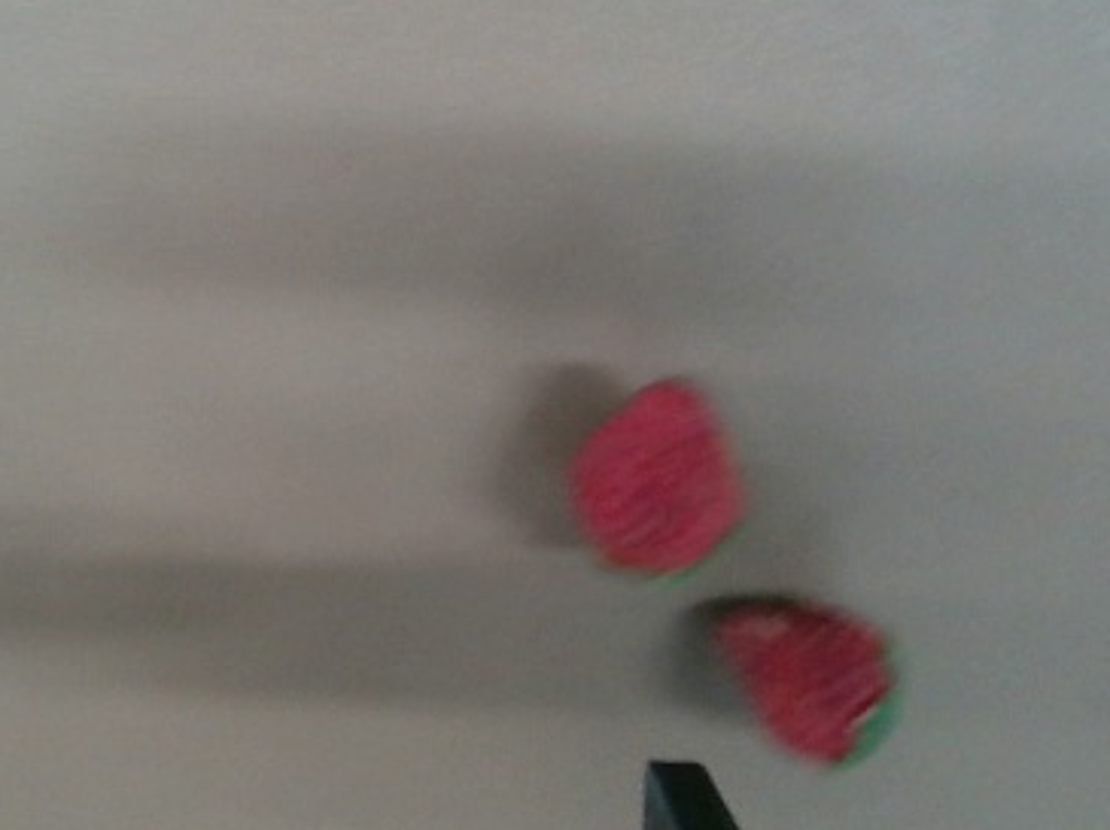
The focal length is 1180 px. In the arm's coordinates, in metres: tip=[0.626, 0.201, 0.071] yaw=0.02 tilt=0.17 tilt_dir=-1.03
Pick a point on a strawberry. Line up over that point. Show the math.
Strawberry: at (816, 667)
Where the gripper would land: (298, 559)
Error right in the picture ≈ 0.101 m
Error up in the picture ≈ -0.019 m
Picture right, in the arm's axes = (cos(yaw), sin(yaw)) = (cos(0.02), sin(0.02)) = (1.000, 0.020)
Picture up, in the arm's axes = (-sin(yaw), cos(yaw)) = (-0.020, 1.000)
Move = error right × picture right + error up × picture up = 0.101 × (1.000, 0.020) + (-0.019) × (-0.020, 1.000) = (0.101, -0.017) m
Target = tip + move = (0.626, 0.201) + (0.101, -0.017) = (0.727, 0.184) m
Length of the move = √(0.101² + (-0.017)²) = 0.102 m
Lined up to begin with (within 0.02 m)? 0.102 ≥ 0.02, so no
